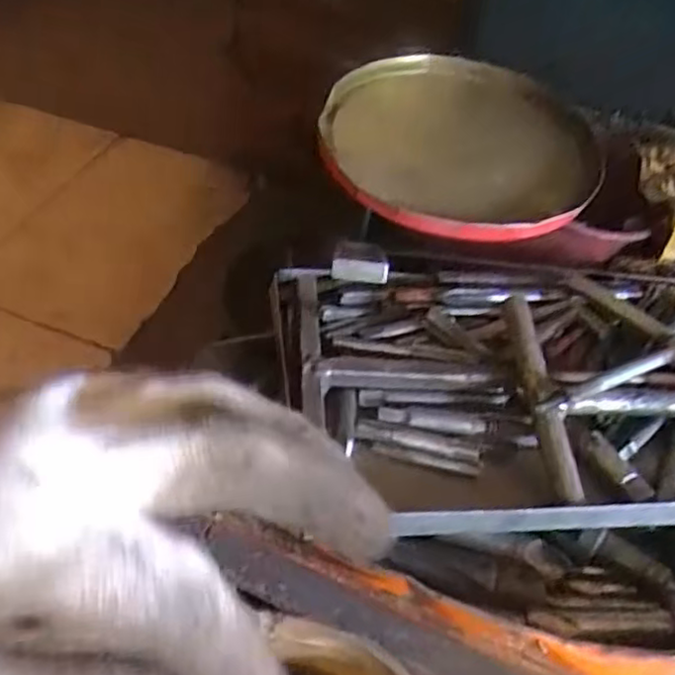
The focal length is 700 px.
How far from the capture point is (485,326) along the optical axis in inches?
14.69

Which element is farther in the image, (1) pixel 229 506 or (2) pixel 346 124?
(2) pixel 346 124

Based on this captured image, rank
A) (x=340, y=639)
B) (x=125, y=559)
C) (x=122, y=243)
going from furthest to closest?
(x=122, y=243) > (x=340, y=639) > (x=125, y=559)

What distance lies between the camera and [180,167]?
0.98 m

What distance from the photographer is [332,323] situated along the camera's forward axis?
0.36 meters

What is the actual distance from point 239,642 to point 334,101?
1.252ft

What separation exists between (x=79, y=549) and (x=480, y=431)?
0.682 ft

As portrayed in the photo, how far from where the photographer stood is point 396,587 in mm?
286

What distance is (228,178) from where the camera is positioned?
3.246 ft

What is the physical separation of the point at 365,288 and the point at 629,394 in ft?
0.47

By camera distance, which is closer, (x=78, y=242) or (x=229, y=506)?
(x=229, y=506)

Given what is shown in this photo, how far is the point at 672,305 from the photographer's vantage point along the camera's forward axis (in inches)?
15.98

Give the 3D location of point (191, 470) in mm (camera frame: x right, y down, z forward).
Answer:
(-38, 35, 183)

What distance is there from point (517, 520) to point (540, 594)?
0.131 feet

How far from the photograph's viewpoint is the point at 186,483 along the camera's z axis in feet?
0.60

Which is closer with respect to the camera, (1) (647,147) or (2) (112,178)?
(1) (647,147)

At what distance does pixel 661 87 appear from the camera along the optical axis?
1.602ft

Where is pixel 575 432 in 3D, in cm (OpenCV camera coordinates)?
(11.5, 4.6, 34.0)

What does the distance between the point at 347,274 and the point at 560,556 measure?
169mm

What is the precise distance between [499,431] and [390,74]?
0.29 meters

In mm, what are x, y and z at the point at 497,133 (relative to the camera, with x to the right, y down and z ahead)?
(106, -136, 468)

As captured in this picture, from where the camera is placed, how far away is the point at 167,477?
181 millimetres

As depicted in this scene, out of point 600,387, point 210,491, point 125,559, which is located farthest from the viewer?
point 600,387
